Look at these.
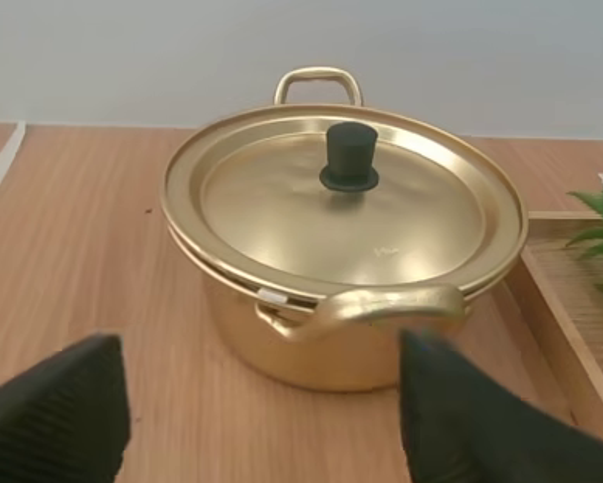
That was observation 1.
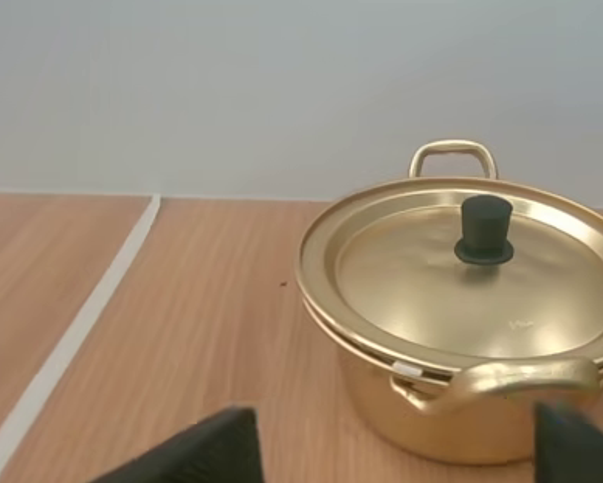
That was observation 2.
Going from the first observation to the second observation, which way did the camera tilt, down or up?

Up

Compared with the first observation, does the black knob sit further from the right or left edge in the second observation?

Left

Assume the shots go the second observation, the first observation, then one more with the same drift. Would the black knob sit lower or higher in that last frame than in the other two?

Higher

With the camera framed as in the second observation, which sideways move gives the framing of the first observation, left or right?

Right

